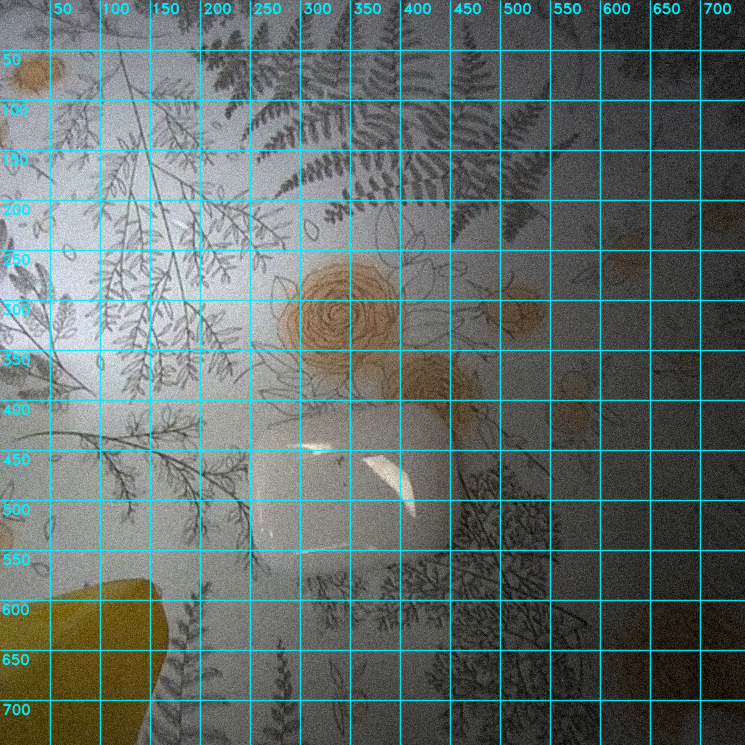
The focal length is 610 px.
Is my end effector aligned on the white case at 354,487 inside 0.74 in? No
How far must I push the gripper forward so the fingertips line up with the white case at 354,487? Approx. 2.8 in.
